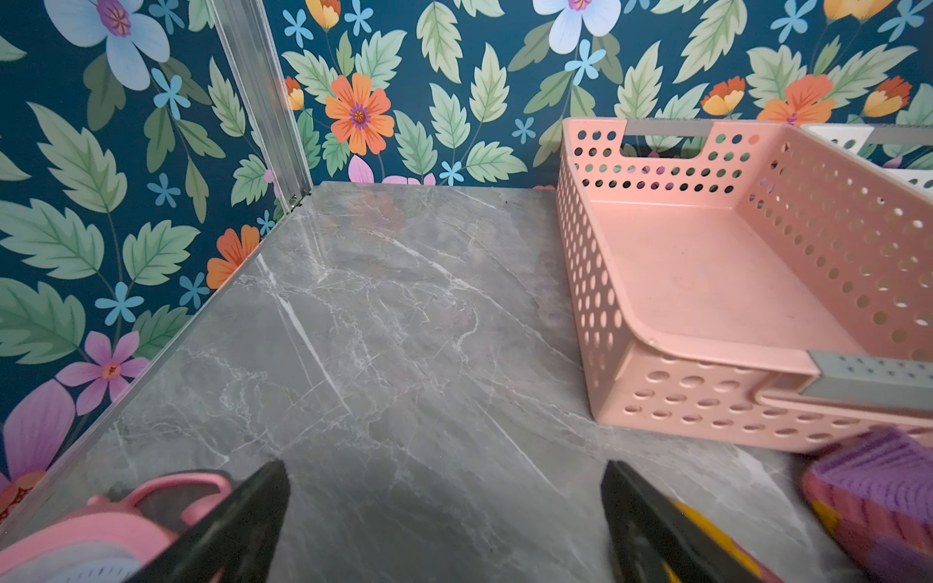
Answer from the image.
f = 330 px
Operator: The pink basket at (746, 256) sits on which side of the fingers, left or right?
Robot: Right
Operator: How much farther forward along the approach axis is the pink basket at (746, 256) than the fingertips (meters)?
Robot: 0.220 m
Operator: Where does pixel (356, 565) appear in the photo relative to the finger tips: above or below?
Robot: Below
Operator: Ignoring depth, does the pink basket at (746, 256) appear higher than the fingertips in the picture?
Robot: Yes
